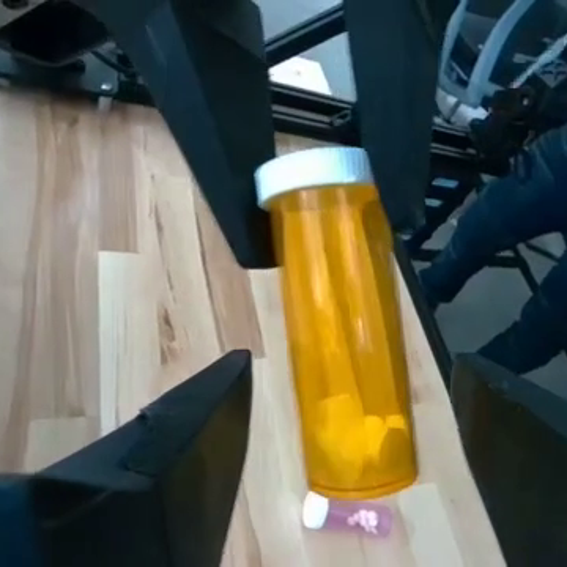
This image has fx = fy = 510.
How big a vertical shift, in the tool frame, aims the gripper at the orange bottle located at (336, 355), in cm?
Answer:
1.1 centimetres up
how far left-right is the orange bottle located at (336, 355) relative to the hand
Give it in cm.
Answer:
0.6 centimetres left
